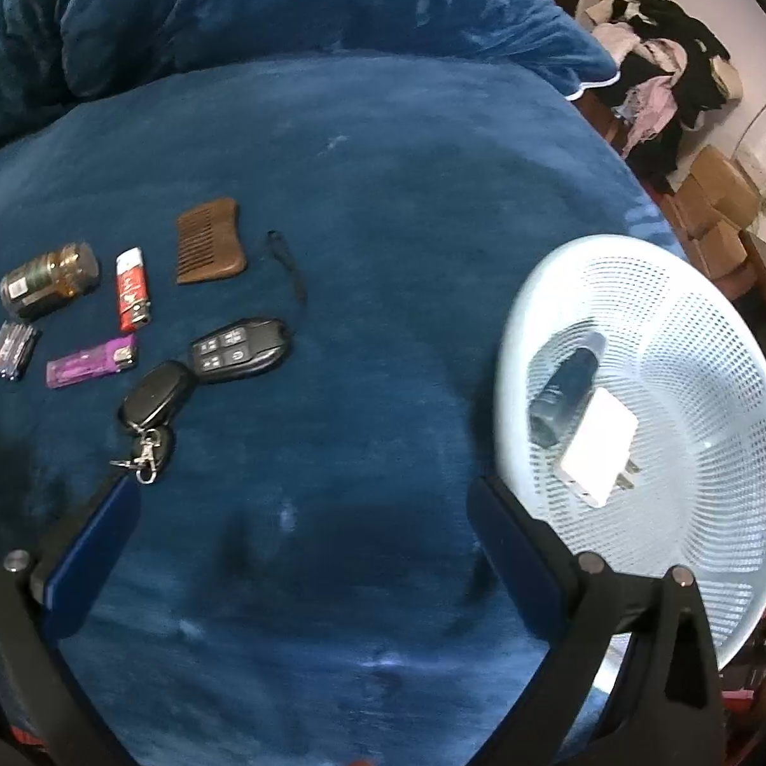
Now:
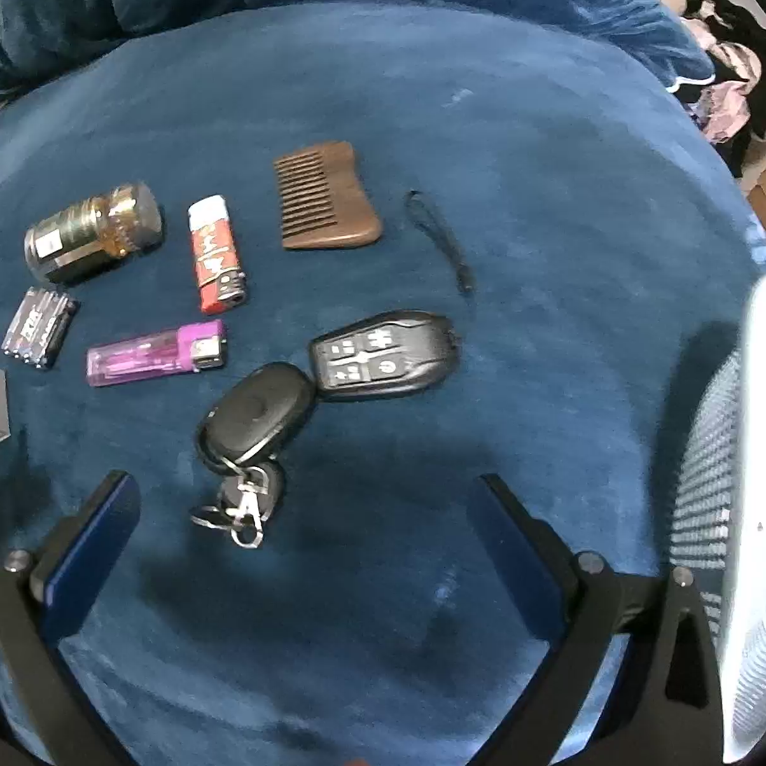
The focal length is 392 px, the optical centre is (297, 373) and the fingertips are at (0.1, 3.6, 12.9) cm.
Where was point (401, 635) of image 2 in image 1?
[253, 548]
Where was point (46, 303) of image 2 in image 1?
[17, 332]
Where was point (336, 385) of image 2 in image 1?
[205, 371]
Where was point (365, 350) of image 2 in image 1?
[223, 346]
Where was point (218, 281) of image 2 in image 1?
[132, 309]
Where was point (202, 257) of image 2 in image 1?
[123, 294]
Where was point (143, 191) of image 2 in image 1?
[83, 248]
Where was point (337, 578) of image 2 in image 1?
[207, 504]
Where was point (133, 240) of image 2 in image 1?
[78, 284]
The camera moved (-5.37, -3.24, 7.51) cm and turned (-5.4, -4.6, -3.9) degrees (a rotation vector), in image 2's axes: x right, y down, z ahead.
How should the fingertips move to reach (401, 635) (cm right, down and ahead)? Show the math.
Match in image 1: (253, 548)
Lens distortion: too large to triangulate
Depth ~ 12.8 cm
Right of the camera ~ 4.2 cm
Down from the camera ~ 10.6 cm
From the fingertips = (right, down, depth) - fingertips = (4.2, 10.6, 12.8) - (0.1, 3.6, 12.9) = (4.1, 7.0, -0.1) cm
Between the fingers? no
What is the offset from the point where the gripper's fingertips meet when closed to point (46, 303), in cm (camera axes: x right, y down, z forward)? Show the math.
Match in image 1: (17, 332)
Lens distortion: too large to triangulate
Depth ~ 21.2 cm
Right of the camera ~ -16.1 cm
Down from the camera ~ -4.5 cm
From the fingertips = (right, down, depth) - fingertips = (-16.1, -4.5, 21.2) - (0.1, 3.6, 12.9) = (-16.2, -8.1, 8.3) cm
Between the fingers? no
